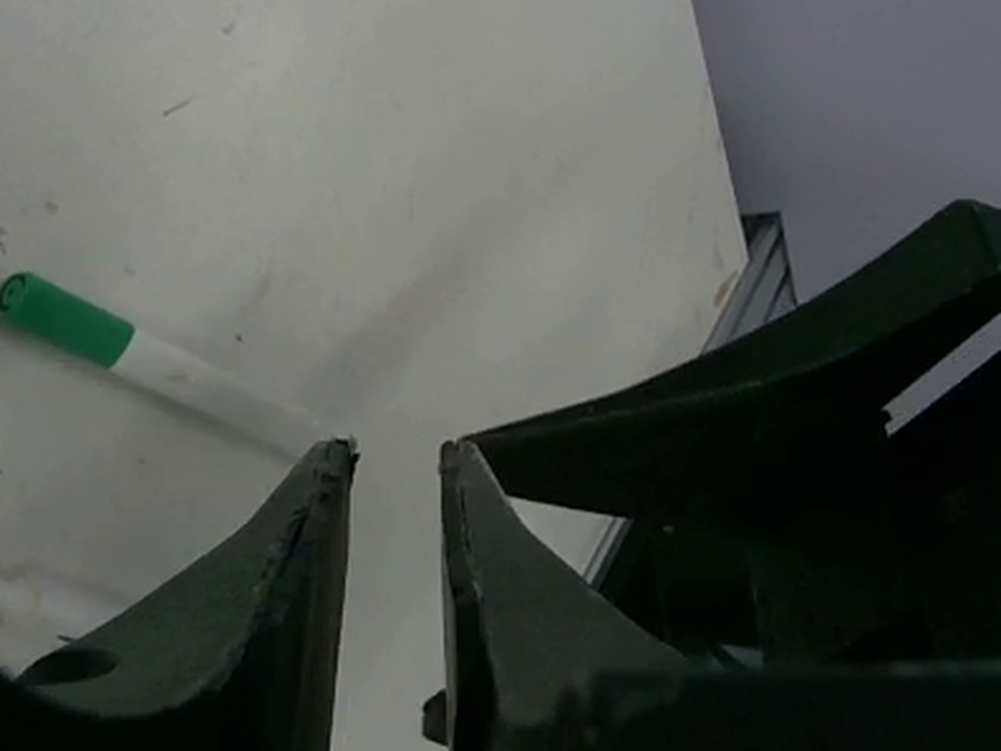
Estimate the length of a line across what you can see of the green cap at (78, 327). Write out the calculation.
True size ≈ 3.2 cm
Opposite edges: (2, 290), (121, 349)
Apparent size = √((121 − 2)² + (349 − 290)²) = 133 px
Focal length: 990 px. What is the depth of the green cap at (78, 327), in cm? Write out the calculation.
Distance = focal length × true size ÷ apparent size = 990 × 3.2 ÷ 133 = 23.8 cm
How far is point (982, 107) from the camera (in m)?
0.593
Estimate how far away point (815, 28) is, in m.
0.614
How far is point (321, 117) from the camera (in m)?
0.315
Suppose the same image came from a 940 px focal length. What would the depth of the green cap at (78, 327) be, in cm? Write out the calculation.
Distance = focal length × true size ÷ apparent size = 940 × 3.2 ÷ 133 = 22.6 cm
